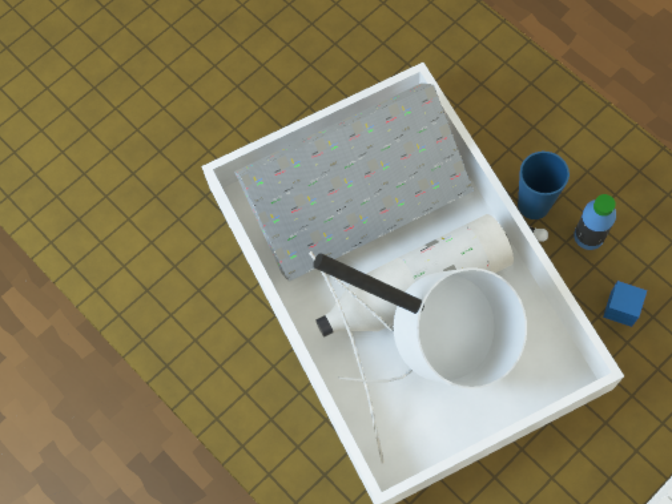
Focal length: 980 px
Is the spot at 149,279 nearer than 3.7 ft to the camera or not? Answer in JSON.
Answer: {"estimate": false}
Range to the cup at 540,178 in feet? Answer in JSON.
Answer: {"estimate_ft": 5.2}
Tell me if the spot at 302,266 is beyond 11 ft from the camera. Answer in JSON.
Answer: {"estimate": false}
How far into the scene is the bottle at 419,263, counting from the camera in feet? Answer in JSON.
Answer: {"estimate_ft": 4.8}
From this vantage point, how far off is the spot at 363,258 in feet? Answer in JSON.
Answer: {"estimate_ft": 5.2}
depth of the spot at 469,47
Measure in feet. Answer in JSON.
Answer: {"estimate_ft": 5.6}
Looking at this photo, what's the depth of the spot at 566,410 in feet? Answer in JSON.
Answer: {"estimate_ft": 4.7}
